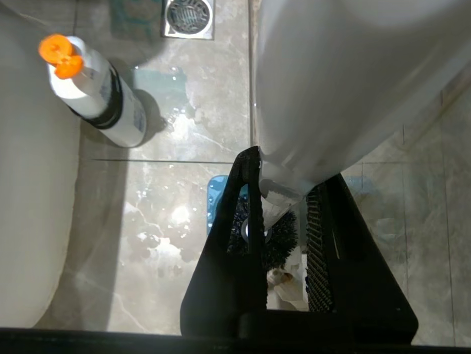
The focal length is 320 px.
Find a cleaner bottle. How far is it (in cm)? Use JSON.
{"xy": [94, 100], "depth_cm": 37.4}
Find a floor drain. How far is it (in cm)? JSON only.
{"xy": [189, 13], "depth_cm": 62.0}
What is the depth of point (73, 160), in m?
0.549
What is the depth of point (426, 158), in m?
0.618
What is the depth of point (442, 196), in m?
0.611
